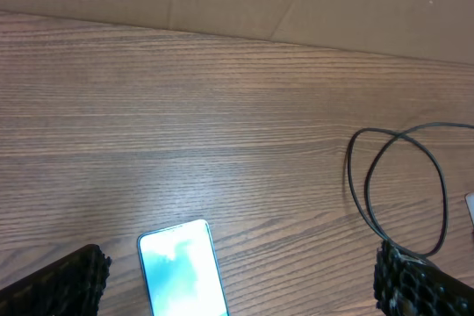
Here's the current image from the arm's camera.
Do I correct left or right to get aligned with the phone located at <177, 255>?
left
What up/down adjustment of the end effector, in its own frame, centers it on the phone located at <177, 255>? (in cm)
down: 15.2 centimeters
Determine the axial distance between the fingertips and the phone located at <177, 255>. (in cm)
15.3 centimeters
